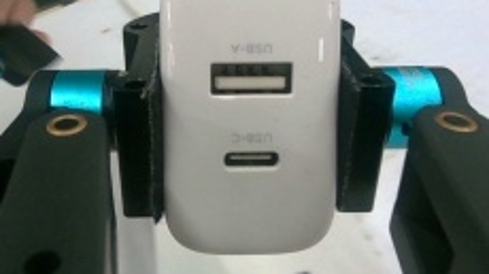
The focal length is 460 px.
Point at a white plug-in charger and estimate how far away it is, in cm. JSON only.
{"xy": [249, 5], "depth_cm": 8.7}
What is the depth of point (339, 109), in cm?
9.1
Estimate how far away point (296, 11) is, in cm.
8.7
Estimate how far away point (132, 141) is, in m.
0.085
